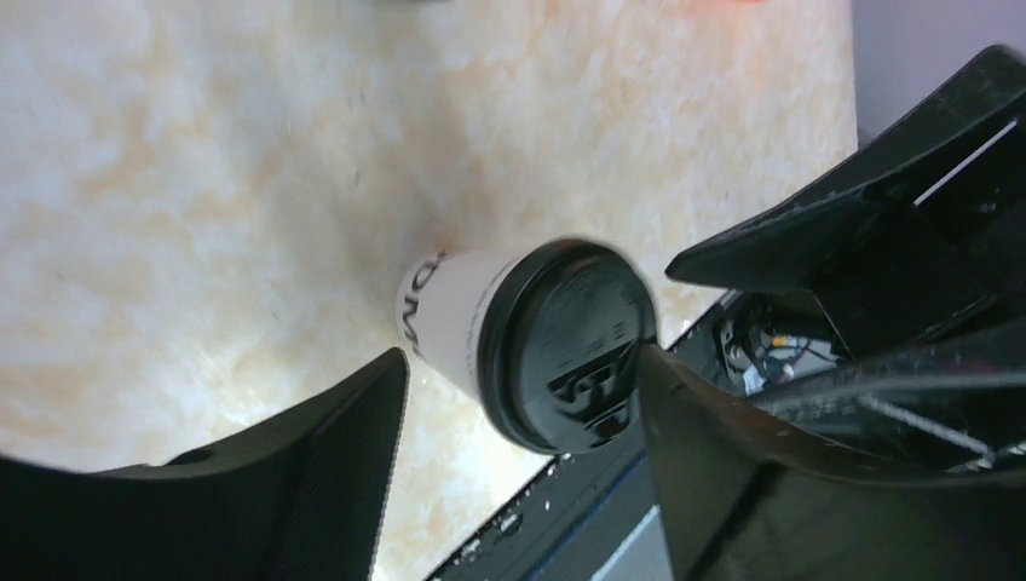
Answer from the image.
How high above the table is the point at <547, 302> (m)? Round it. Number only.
0.12
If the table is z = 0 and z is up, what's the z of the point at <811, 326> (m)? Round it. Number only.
0.06
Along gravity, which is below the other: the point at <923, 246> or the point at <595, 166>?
point at <595, 166>
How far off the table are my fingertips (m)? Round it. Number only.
0.14
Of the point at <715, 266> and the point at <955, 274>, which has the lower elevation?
point at <715, 266>
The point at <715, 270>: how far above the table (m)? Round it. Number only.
0.15
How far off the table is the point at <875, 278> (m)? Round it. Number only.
0.19
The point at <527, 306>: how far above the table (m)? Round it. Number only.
0.11
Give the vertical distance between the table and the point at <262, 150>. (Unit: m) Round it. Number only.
0.00
